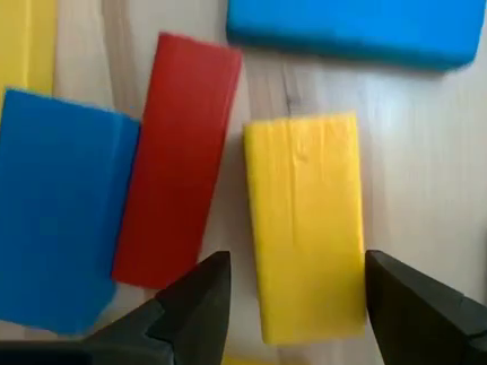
relative to the yellow block at (304,224), is the blue block at (48,211) left or right in the picture? left
Assuming the red block at (175,156) stays put, should the yellow block at (304,224) be carried down or up in the picture to reach it? up
Answer left or right: which side of the red block at (175,156) is the hand on in the photo? right
Given the red block at (175,156), is the blue block at (48,211) down or up from it in the picture? down
